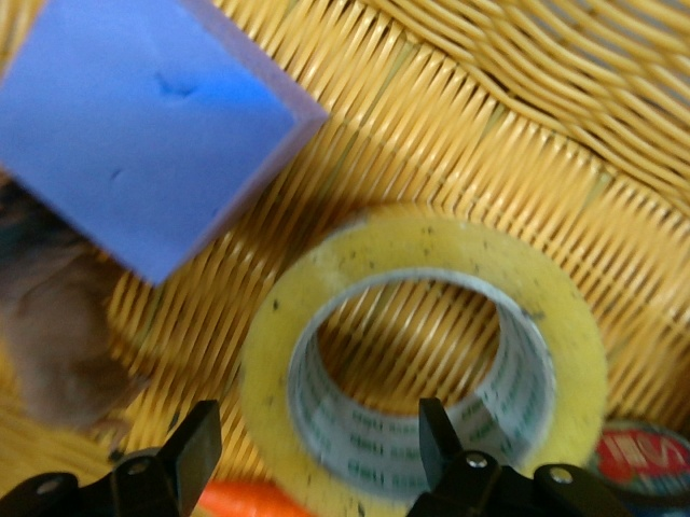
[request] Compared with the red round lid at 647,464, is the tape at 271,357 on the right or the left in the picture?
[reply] left
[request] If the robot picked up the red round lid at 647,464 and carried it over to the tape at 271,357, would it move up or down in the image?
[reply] up
